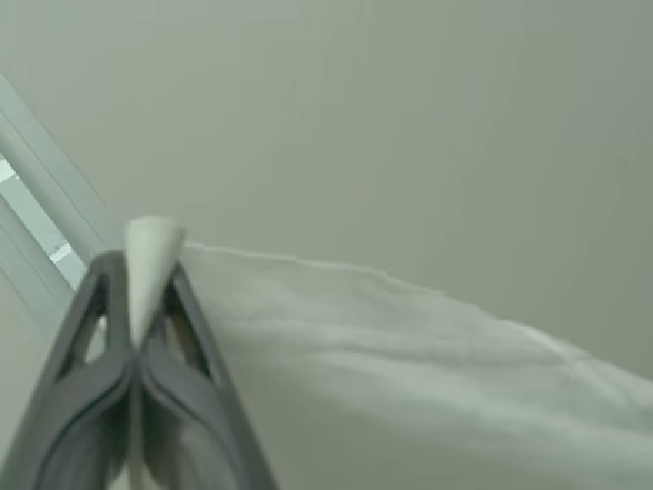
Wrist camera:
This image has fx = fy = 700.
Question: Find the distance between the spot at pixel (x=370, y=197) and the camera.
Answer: Looks like 22.0 inches.

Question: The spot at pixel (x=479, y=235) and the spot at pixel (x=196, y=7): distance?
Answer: My estimate is 11.6 inches.

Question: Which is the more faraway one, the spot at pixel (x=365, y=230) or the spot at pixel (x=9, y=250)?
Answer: It's the spot at pixel (x=365, y=230).

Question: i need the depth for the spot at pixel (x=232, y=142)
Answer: I'd say 21.6 inches.

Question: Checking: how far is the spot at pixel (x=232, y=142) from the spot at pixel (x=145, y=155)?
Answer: About 2.7 inches.

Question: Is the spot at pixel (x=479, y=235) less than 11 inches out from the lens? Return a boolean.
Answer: false

